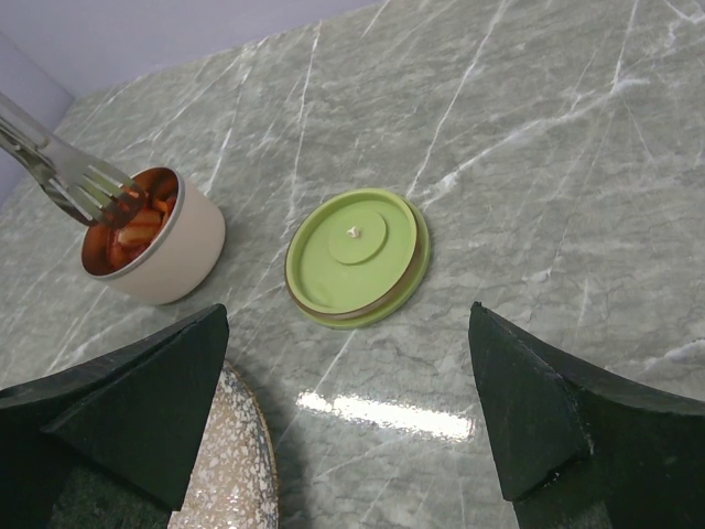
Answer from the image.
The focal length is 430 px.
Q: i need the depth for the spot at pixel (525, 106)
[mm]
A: Approximately 330 mm.
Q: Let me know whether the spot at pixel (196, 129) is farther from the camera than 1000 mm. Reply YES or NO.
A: NO
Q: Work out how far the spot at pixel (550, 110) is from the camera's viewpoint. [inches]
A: Its depth is about 13 in.
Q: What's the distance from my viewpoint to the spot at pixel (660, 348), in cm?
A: Its depth is about 22 cm.
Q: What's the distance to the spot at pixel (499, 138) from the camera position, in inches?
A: I'd say 13 in.
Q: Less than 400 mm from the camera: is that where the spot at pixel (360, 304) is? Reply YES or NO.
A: YES
